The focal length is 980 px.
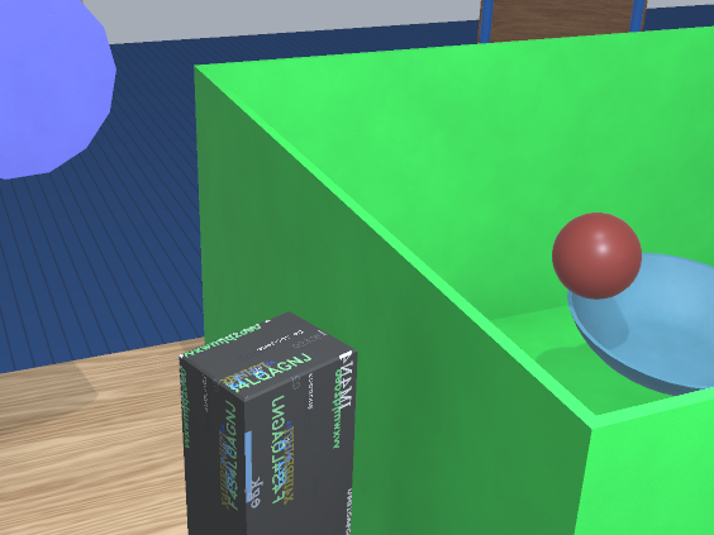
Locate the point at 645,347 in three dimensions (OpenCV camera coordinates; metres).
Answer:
(0.193, 0.053, 0.661)

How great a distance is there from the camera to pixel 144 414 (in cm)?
64.1

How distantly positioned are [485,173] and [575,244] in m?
0.11

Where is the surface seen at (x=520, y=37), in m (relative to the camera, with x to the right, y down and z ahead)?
(0.433, -0.610, 2.603)

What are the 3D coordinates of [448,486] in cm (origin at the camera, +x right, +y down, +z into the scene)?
(3.3, 7.8, 35.1)

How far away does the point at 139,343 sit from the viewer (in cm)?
224.2

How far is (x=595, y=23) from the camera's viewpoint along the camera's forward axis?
2.55 m

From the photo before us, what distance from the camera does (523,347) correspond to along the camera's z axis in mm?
731

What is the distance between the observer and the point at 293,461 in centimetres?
32.7

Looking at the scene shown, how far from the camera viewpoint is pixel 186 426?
334mm

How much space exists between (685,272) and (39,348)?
1.79 metres

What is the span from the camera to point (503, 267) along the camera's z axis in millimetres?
750

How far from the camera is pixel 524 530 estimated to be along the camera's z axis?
1.001 feet

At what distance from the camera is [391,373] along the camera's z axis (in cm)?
38.3

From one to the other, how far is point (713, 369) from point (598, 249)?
11.9 centimetres
